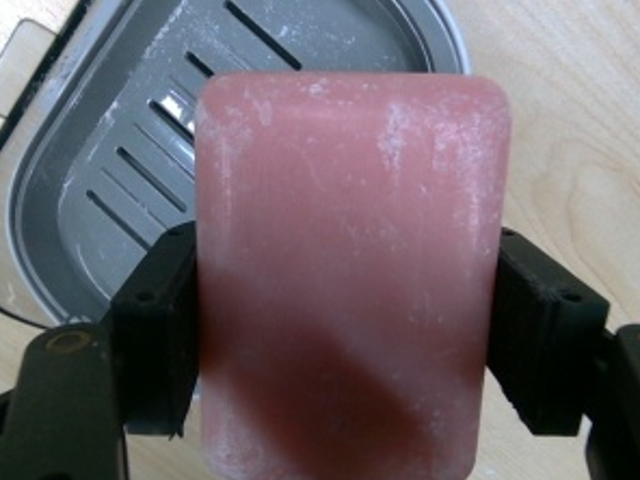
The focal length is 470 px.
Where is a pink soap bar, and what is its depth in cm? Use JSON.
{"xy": [351, 161], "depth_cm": 7.3}
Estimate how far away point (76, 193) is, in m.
0.14
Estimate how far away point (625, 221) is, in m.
0.17
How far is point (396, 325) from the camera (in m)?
0.08
